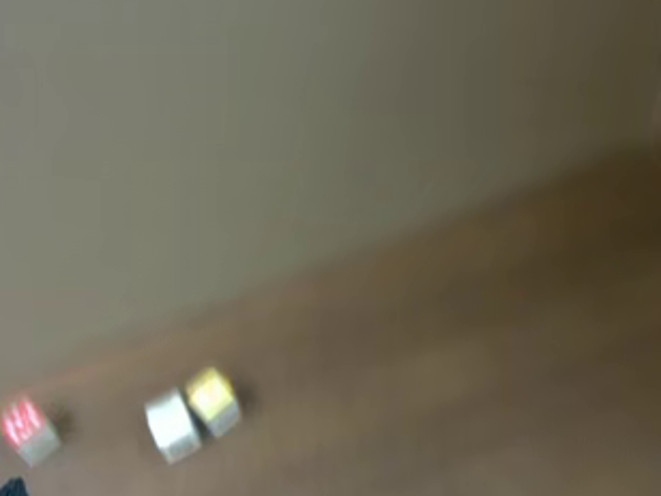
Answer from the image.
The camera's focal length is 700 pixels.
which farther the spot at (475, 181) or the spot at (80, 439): the spot at (475, 181)
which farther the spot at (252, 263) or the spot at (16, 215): the spot at (252, 263)
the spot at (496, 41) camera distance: 0.601 m
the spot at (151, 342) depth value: 0.673 m
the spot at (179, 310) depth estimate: 0.685 m
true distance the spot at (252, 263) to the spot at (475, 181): 0.241 m
